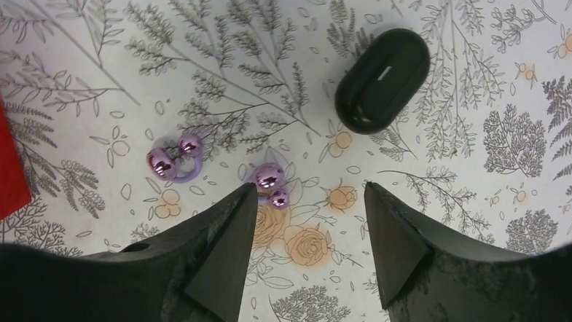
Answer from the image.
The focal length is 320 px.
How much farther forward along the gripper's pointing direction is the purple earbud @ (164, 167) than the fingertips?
1.6 centimeters.
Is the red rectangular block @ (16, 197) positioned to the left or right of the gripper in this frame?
Left.
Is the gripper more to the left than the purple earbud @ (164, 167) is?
No.
